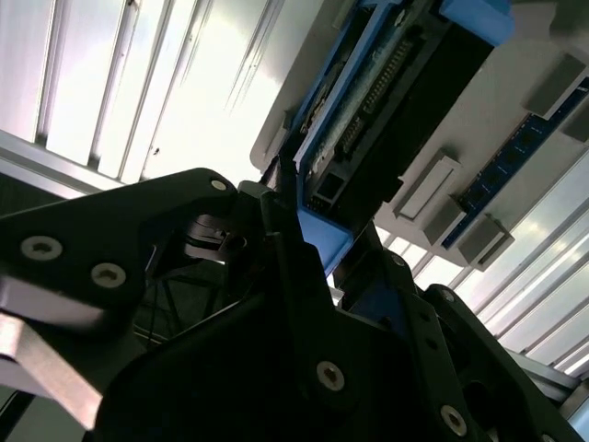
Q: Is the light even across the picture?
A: No, the metal at the upper left is glaringly bright while much of the gripper is in deep shadow.
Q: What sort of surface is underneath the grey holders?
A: The grey holders are on a silvery metal surface with long parallel grooves.
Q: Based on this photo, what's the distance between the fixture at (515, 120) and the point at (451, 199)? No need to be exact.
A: ~7 centimeters
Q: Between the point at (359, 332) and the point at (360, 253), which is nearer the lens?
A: the point at (359, 332)
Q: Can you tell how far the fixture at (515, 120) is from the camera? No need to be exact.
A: ~25 centimeters
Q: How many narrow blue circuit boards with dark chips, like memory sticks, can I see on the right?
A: There is one narrow blue circuit board with dark chips on the right.
